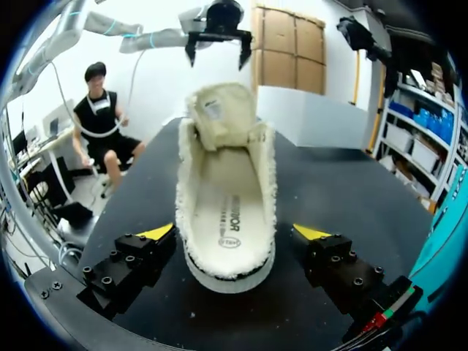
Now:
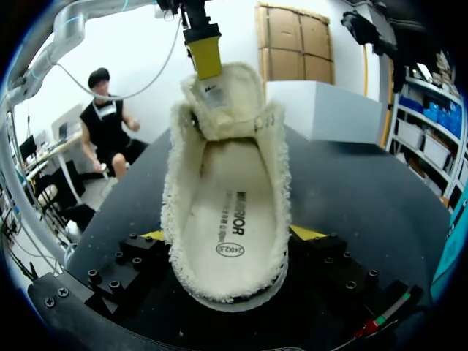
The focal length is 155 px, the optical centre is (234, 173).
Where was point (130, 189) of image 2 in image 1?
[132, 191]
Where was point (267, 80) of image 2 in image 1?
[258, 83]
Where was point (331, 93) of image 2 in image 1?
[319, 102]
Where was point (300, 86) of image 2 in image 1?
[290, 93]
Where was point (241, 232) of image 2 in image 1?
[237, 229]
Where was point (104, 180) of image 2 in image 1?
[93, 176]
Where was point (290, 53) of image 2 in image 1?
[283, 55]
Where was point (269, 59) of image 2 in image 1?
[261, 60]
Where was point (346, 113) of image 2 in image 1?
[334, 121]
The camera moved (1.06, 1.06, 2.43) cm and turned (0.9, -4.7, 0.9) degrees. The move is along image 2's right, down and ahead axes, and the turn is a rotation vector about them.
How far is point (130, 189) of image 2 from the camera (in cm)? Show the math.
In image 1: (132, 191)
Lens distortion: too large to triangulate
Depth: about 18.9 cm
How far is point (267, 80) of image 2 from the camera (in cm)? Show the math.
In image 1: (258, 83)
Lens distortion: too large to triangulate
Depth: about 117.6 cm
